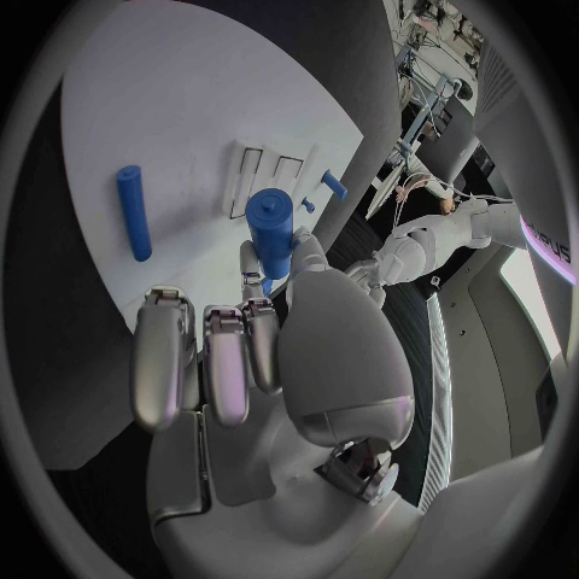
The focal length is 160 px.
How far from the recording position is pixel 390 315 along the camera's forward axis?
1461mm

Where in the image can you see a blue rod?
[134, 214]

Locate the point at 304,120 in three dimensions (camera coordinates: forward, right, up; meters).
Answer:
(0.134, 0.021, 0.140)

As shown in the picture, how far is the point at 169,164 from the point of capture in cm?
7.7

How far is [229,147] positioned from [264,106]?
3.9 centimetres

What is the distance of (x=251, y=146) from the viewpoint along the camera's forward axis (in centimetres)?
10.6

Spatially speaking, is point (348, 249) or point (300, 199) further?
point (348, 249)

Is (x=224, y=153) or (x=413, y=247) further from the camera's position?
(x=413, y=247)

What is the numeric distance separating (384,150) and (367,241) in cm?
167.9

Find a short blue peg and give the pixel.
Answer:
[270, 230]

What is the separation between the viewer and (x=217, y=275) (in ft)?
0.675

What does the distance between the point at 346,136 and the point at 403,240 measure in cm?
21.8

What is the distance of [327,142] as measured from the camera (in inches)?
7.40

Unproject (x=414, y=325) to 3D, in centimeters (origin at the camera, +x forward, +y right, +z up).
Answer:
(163.0, 162.0, -36.8)

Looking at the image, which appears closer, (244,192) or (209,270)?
(244,192)

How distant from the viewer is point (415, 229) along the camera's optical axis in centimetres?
29.9

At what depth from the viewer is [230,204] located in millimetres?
133

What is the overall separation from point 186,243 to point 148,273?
0.040 metres

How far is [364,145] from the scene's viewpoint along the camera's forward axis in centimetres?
29.2
